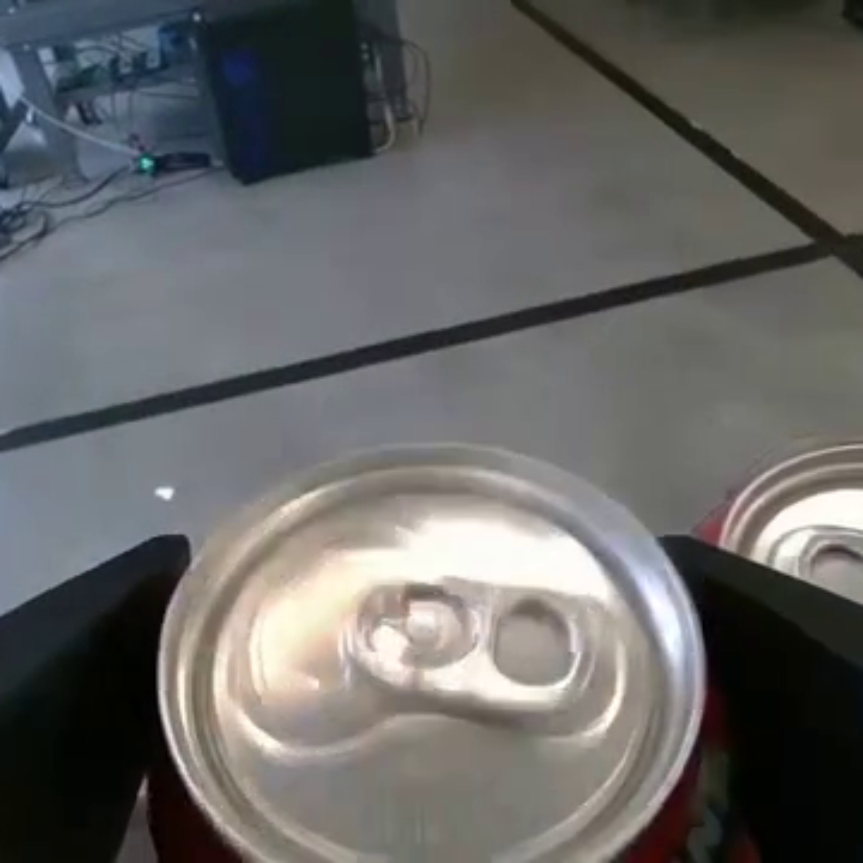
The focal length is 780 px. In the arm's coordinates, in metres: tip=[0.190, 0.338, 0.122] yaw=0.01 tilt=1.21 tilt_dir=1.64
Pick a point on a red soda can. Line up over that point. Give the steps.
Red soda can: pixel (427, 648)
Where the gripper would land: (434, 574)
Offset right in the image: about -0.001 m
Offset up in the image: about -0.023 m
Image right, in the arm's axes = (cos(yaw), sin(yaw)) = (cos(0.01), sin(0.01)) = (1.000, 0.010)
Image up, in the arm's axes = (-sin(yaw), cos(yaw)) = (-0.010, 1.000)
Move = offset right * image right + offset up * image up = -0.001 * (1.000, 0.010) + (-0.023) * (-0.010, 1.000) = (-0.001, -0.023) m
Target = tip + move = (0.190, 0.338) + (-0.001, -0.023) = (0.189, 0.315) m
Distance to move = sqrt((-0.001)^2 + (-0.023)^2) = 0.023 m
Lined up already (within 0.02 m)? 0.023 >= 0.02, so no
